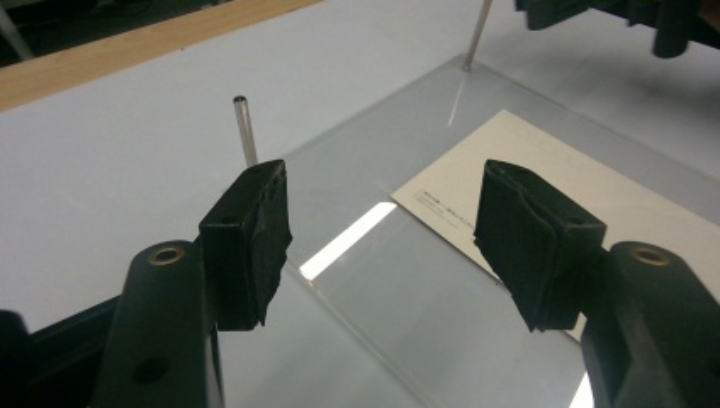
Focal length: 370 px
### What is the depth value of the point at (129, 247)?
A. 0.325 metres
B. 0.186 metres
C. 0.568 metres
B

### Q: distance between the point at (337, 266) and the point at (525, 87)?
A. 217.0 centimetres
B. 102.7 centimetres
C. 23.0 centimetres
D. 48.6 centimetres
C

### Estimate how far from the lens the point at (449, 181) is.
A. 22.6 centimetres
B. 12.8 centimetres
A

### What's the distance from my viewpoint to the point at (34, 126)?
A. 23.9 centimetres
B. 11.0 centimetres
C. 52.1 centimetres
A

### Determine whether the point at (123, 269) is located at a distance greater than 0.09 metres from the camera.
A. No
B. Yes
B

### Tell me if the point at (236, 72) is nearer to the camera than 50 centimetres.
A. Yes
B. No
A

